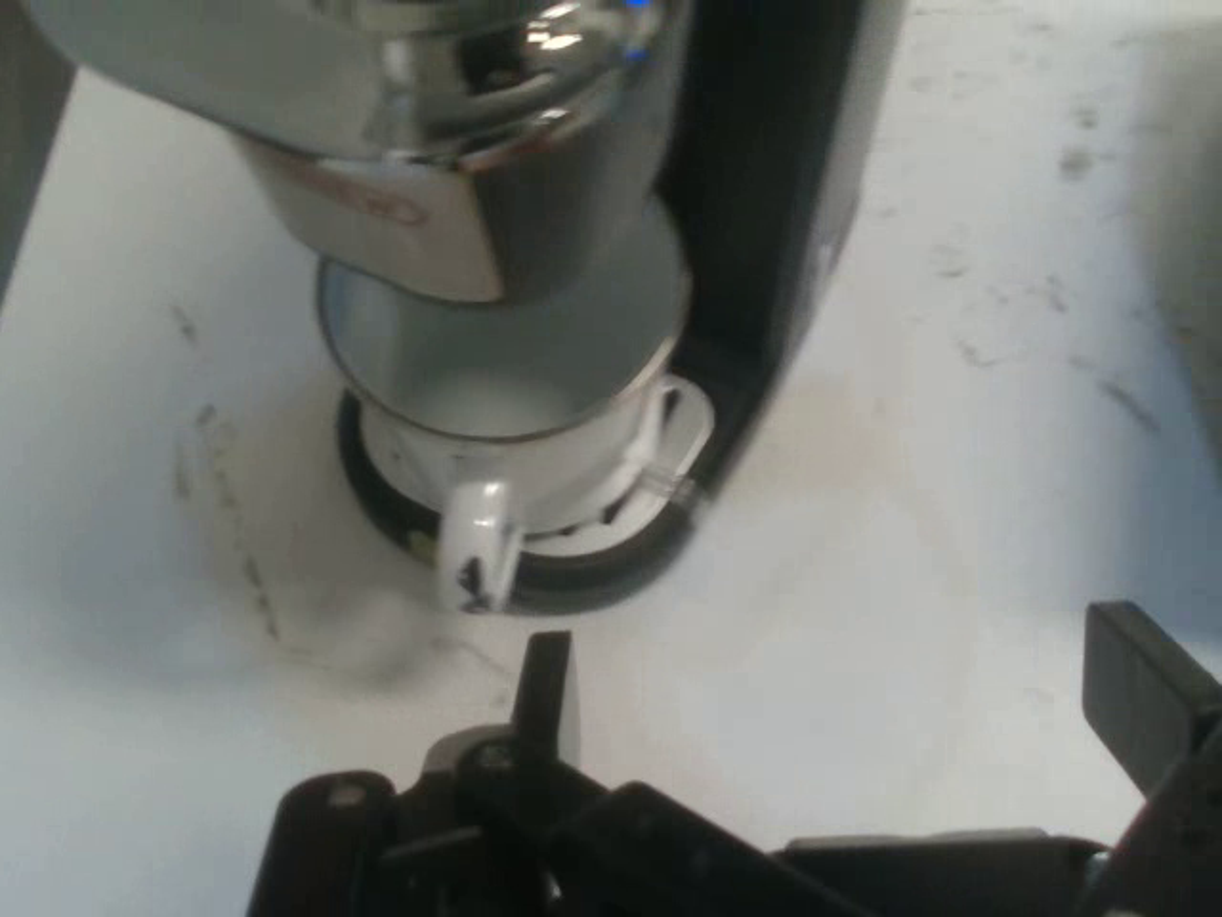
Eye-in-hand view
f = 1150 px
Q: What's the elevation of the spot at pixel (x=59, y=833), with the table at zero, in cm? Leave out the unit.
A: 0
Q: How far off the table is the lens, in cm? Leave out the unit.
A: 33
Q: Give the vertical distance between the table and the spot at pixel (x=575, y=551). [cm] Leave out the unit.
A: 2
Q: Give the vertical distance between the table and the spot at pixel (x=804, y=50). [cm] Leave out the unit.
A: 14
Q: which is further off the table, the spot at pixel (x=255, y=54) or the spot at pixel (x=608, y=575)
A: spot at pixel (x=255, y=54)
